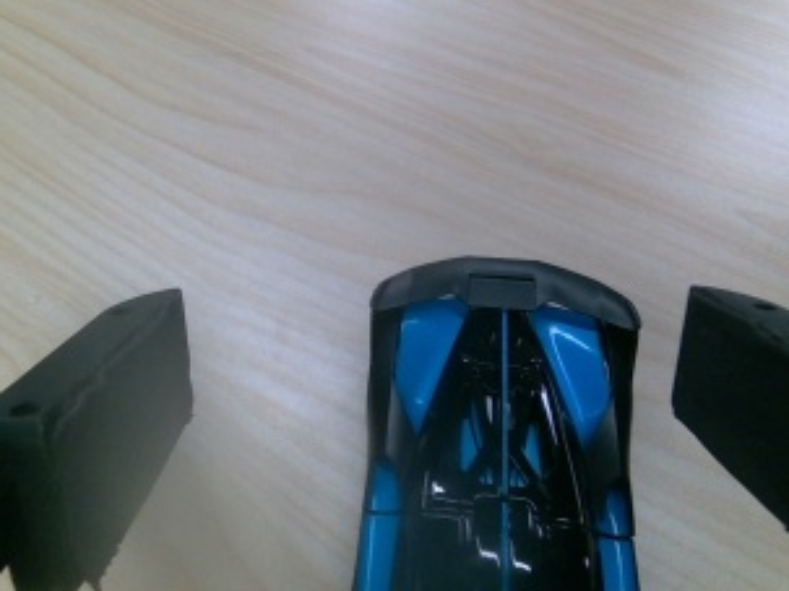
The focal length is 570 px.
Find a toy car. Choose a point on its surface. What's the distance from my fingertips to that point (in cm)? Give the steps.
Where the fingertips would meet: pixel (426, 311), depth: about 11.2 cm
Toy car: pixel (503, 337), depth: about 13.9 cm
Ahead = object depth - fingertip depth = 13.9 - 11.2 = 2.7 cm
Right of the fingertips: about 2.1 cm
Down from the fingertips: about 0.8 cm
Straight-line distance = sqrt(ahead^2 + right^2 + down^2) = sqrt(2.7^2 + 2.1^2 + 0.8^2) = 3.5 cm
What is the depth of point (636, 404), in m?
0.166
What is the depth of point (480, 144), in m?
0.212
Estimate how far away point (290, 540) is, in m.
0.151
